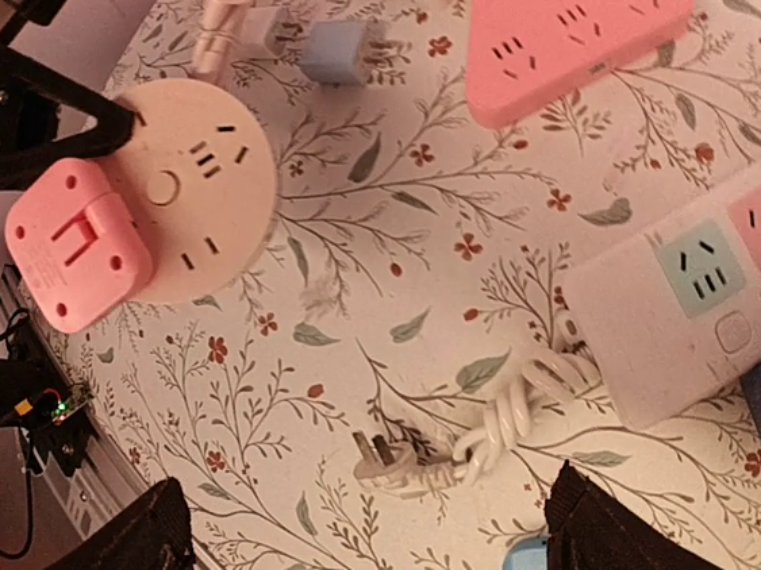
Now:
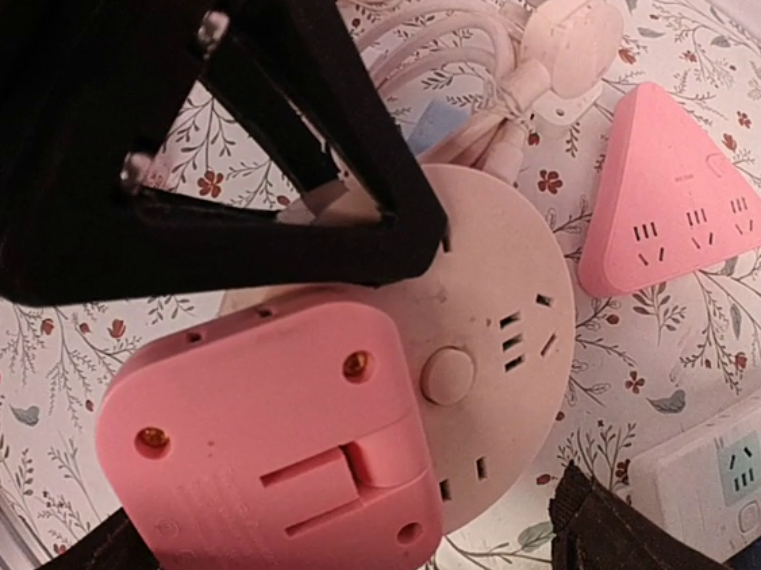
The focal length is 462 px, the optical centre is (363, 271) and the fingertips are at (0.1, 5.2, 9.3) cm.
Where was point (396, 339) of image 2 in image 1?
[94, 168]
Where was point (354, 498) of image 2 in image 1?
[85, 243]
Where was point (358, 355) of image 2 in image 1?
[70, 177]
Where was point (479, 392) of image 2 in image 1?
[187, 193]
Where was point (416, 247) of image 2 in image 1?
[107, 130]
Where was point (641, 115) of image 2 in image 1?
out of view
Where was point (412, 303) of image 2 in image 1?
[131, 156]
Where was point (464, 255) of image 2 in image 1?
[155, 123]
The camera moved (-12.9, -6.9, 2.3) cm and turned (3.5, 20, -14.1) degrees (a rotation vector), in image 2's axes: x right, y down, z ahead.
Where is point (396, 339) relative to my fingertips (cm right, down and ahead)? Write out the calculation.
Same point in image 1: (94, 168)
Lens distortion: too large to triangulate
Depth: about 7.8 cm
Right of the camera = (x - centre x) * depth / focal length = (396 - 363) * 7.8 / 462 = 0.6 cm
Down from the camera = (y - centre y) * depth / focal length = (339 - 271) * 7.8 / 462 = 1.1 cm
Offset = (right, down, depth) - fingertips = (0.6, 1.1, 7.8) - (0.1, 5.2, 9.3) = (0.5, -4.1, -1.5) cm
If I closed now, would that point be between the fingertips? no
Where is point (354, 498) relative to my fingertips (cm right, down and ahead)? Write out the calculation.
Same point in image 1: (85, 243)
Lens distortion: too large to triangulate
Depth: about 7.6 cm
Right of the camera: about -0.2 cm
Down from the camera: about 4.1 cm
Offset = (right, down, depth) - fingertips = (-0.2, 4.1, 7.6) - (0.1, 5.2, 9.3) = (-0.3, -1.1, -1.7) cm
If I closed now, would that point be between the fingertips? maybe
